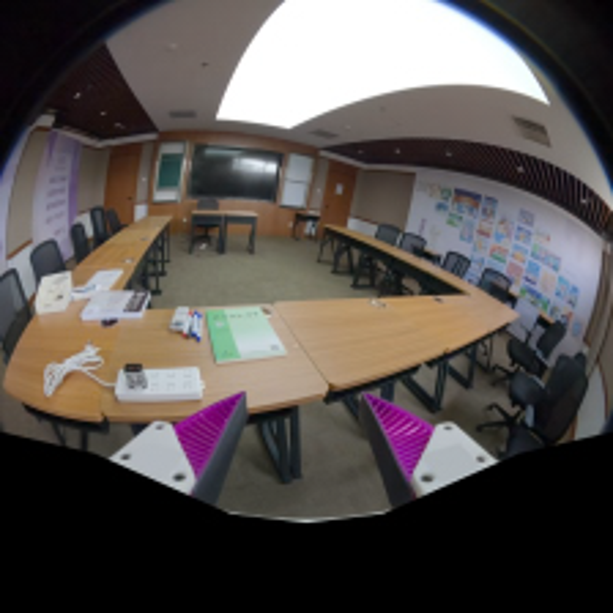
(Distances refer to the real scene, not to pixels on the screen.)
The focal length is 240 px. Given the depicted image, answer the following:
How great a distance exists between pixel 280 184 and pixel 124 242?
4.996m

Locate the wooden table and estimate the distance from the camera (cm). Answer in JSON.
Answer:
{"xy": [329, 329], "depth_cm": 87.1}

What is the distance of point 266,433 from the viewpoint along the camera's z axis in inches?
45.18

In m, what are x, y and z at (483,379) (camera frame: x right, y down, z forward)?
(1.903, 0.793, 1.964)

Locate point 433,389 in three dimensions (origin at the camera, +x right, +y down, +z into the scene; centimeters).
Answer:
(108.9, 72.4, 175.8)

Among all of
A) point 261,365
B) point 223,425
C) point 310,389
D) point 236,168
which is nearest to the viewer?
point 223,425

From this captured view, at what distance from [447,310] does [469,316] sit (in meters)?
0.195

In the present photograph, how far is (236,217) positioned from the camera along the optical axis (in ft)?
13.086

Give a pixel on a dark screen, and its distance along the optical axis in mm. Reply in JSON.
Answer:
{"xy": [233, 171], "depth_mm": 5001}

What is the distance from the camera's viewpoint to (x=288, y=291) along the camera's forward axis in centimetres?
306.9

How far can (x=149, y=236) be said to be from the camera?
1764 mm

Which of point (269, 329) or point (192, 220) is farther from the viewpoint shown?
point (192, 220)

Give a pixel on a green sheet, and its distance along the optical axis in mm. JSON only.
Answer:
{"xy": [244, 335], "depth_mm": 731}

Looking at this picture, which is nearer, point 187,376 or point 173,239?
point 187,376

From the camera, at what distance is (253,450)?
1.084 metres

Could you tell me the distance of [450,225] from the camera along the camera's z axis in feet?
13.851

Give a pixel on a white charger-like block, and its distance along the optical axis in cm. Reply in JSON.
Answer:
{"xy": [160, 384], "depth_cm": 44.7}

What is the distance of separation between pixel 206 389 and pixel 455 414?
6.134 feet

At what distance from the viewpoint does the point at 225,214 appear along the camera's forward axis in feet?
12.752

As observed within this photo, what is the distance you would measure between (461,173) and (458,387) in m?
4.434

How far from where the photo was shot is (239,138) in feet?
15.155
